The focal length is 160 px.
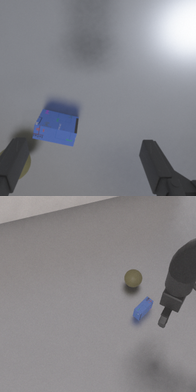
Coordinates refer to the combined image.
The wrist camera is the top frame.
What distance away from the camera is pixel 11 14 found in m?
0.230

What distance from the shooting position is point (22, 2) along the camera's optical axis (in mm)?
224

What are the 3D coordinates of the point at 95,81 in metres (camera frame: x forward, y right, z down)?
(0.282, -0.004, -0.029)

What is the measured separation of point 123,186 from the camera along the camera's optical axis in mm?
407

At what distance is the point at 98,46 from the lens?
0.256 meters

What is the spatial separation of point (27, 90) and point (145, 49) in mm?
216

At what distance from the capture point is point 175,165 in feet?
1.249

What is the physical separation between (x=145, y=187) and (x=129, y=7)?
40.7 centimetres

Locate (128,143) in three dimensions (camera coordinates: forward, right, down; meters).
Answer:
(0.346, 0.066, 0.098)

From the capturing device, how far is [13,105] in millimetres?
295

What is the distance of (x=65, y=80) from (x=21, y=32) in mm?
100

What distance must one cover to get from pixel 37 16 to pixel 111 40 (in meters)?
0.118

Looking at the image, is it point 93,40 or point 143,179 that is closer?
point 93,40

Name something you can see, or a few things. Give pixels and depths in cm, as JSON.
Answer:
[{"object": "box", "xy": [56, 127], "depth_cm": 26.2}]

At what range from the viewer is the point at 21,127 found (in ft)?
1.038

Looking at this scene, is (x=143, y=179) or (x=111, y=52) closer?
(x=111, y=52)

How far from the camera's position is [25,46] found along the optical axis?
250mm
